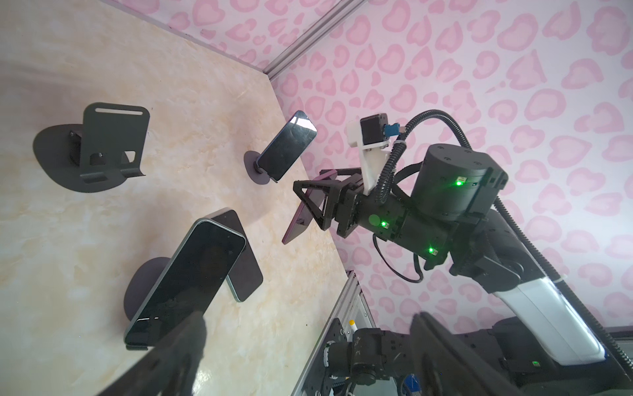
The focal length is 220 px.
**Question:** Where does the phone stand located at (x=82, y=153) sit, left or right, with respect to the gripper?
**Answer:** left

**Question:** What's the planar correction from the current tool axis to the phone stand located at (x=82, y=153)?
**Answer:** left 21.9 centimetres, up 2.7 centimetres

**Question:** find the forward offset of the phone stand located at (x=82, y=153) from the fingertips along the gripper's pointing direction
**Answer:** 15.4 centimetres

